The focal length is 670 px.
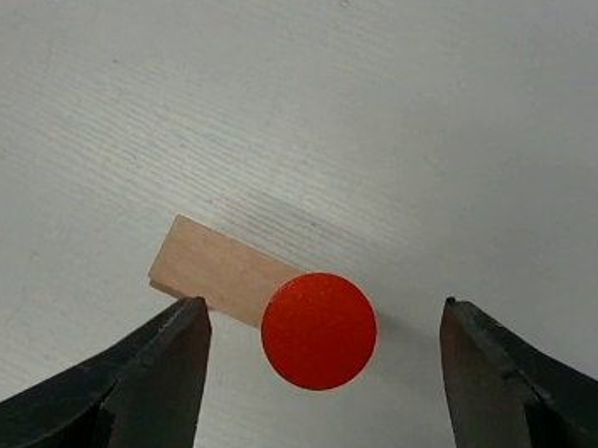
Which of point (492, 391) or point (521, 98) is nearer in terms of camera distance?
point (492, 391)

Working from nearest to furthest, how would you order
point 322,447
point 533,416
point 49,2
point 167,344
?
point 533,416 → point 167,344 → point 322,447 → point 49,2

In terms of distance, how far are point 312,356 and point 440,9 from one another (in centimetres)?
21.9

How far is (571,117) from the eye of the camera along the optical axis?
29.7 centimetres

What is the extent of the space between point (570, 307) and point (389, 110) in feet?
0.392

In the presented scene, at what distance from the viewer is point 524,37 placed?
0.301 m

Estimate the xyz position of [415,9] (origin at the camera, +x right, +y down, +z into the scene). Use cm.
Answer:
(5.4, -9.9, 30.5)

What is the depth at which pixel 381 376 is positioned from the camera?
292 millimetres

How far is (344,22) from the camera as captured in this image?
30.6 cm

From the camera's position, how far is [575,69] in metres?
0.299

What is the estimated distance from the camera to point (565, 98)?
298 millimetres

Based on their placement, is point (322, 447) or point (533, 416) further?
point (322, 447)

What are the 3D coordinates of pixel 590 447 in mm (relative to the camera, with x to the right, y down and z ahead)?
(29, 22, 66)

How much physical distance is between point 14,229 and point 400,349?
18.3 cm

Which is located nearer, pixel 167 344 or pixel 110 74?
pixel 167 344

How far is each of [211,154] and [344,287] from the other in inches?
7.06

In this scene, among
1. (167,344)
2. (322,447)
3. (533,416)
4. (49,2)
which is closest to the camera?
(533,416)

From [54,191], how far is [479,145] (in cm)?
19.4

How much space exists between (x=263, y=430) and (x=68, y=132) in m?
0.162

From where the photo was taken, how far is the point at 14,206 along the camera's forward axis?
0.307m

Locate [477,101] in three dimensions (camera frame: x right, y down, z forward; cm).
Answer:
(8.2, -5.6, 30.0)

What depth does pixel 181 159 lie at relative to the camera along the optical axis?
0.999 ft

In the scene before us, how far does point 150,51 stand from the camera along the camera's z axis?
1.014 feet
